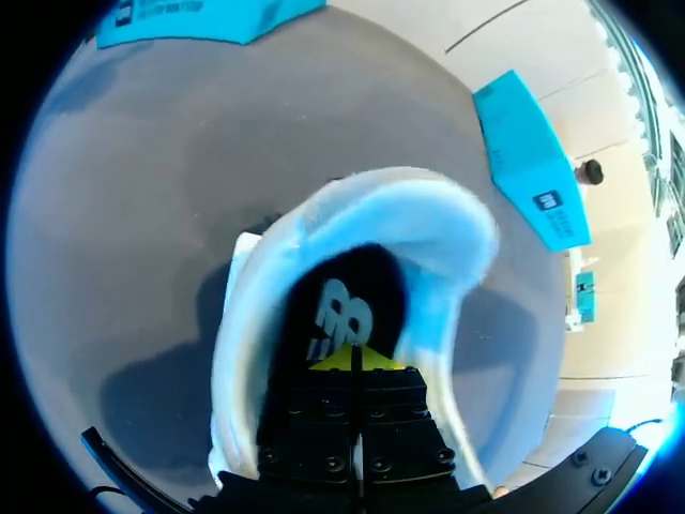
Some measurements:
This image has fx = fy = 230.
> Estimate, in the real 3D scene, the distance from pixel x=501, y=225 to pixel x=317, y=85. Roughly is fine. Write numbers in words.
Thirty-one centimetres.
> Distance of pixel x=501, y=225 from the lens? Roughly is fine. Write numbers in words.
Twenty-nine centimetres.
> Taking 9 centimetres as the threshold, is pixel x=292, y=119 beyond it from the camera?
Yes.
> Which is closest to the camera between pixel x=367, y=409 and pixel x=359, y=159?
Pixel x=367, y=409.
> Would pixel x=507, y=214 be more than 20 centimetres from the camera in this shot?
Yes.
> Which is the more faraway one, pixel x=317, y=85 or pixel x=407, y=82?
Pixel x=407, y=82.
